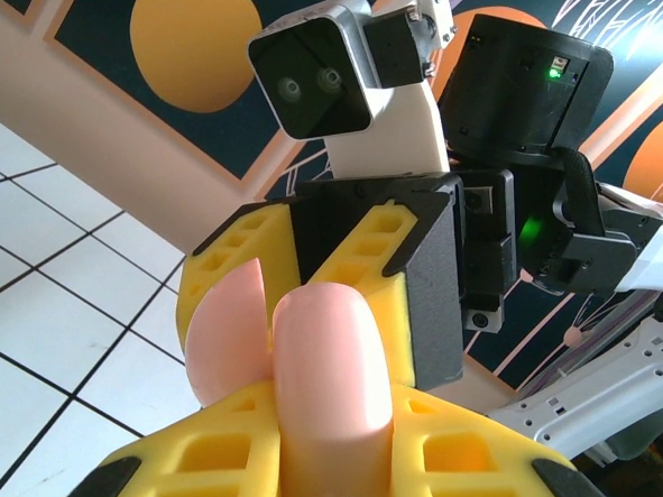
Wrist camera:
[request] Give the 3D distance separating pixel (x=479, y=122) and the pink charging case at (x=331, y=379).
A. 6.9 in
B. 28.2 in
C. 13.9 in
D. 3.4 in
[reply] A
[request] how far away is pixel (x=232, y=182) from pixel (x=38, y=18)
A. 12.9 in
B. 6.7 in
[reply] A
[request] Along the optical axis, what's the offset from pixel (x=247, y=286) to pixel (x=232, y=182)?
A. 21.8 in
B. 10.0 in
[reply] A
